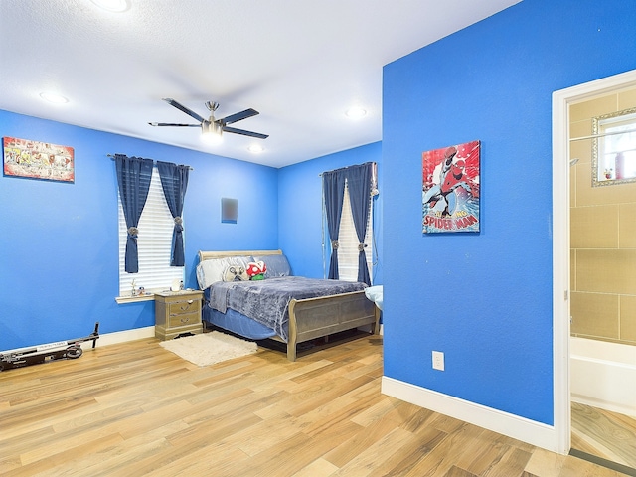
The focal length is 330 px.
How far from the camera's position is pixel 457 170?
7.49 ft

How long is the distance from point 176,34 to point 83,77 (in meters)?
1.16

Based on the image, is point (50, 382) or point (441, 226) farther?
point (50, 382)

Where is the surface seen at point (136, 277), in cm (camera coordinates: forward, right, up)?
(446, -242, -52)

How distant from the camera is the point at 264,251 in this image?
5.82 metres

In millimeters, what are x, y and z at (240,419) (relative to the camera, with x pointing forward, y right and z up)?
(2340, -539, -1270)

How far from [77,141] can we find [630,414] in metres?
5.79

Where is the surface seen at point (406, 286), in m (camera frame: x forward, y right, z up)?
(2.57, 0.68, -0.37)

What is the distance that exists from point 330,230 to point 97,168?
3.16 m

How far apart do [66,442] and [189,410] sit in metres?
0.73

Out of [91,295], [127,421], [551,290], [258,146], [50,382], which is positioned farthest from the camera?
[258,146]

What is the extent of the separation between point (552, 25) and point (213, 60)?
7.46ft

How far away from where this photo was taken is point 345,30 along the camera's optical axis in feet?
7.39

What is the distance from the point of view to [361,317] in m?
4.30

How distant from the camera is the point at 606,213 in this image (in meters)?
2.81

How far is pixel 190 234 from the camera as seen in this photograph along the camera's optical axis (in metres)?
4.96

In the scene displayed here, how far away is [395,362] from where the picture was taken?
8.70 ft

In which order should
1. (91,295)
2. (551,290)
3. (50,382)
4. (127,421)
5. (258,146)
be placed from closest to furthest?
(551,290) < (127,421) < (50,382) < (91,295) < (258,146)

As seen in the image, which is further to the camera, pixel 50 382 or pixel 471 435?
pixel 50 382

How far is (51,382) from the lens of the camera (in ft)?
9.95

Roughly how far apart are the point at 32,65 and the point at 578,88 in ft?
12.5

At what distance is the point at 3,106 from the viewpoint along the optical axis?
3426 mm
